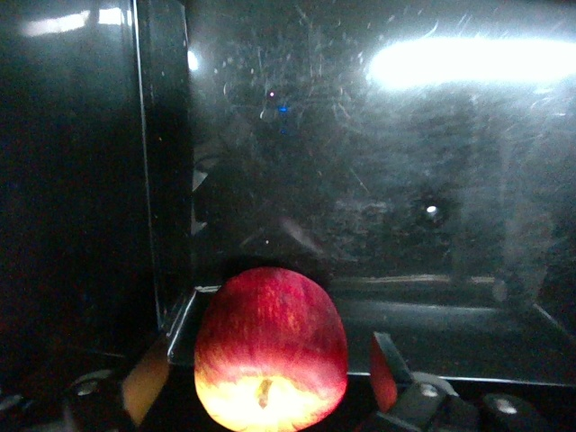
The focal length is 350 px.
Distance from the claw tips to the apple located at column 271, row 353 is estimated at 3 cm.
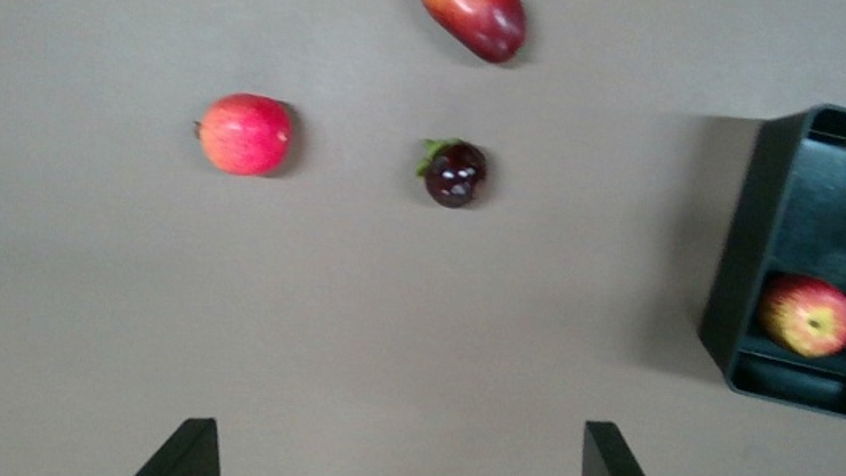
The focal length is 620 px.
Distance from the claw tips to the pinkish-red round fruit located at column 245, row 131 is estimated at 43 cm.
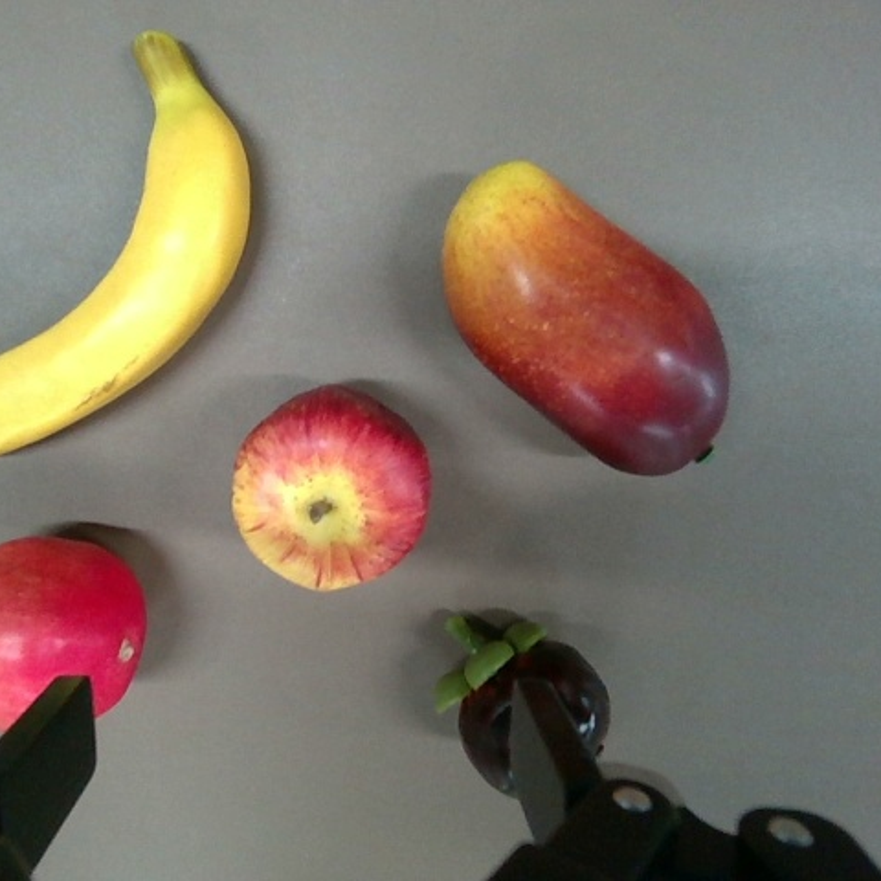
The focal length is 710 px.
Distance from the claw tips to the pinkish-red round fruit located at column 44, row 606 is estimated at 13 cm.
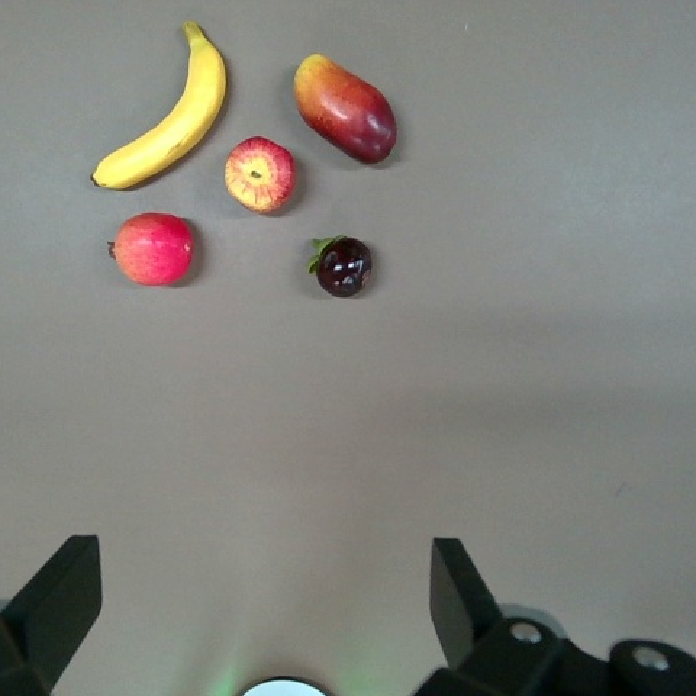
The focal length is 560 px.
Distance from the claw tips to the apple located at column 258, row 166 is estimated at 45 cm.
